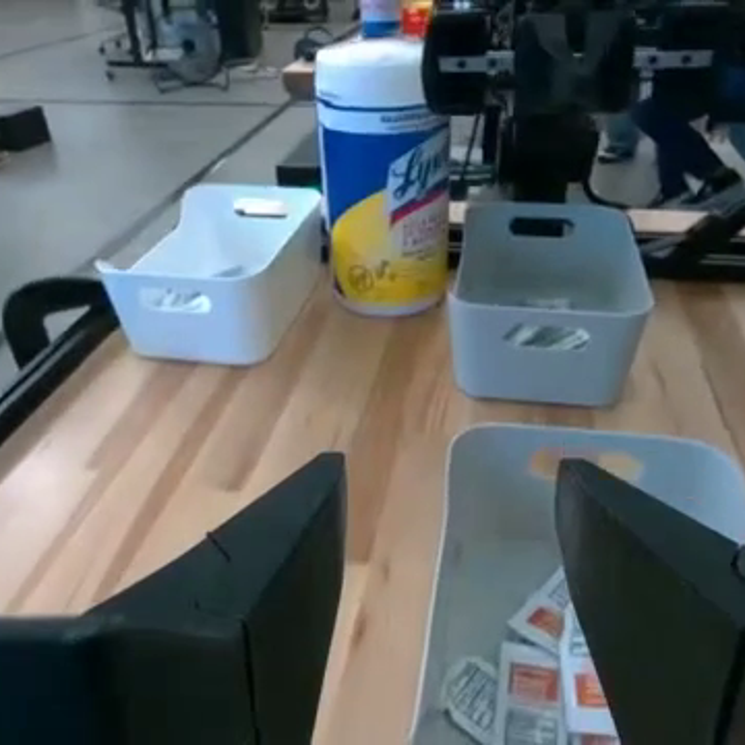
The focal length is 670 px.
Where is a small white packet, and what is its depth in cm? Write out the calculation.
Pixel: (526, 681)
Edges: (497, 693), (559, 693)
Size in pixels = 559 - 497 = 62 px
True size ≈ 2.8 cm
Distance = focal length * true size / size in pixels = 670 * 2.8 / 62 = 30.3 cm
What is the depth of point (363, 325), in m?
0.589
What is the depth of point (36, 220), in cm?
318.8
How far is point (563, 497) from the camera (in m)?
0.104
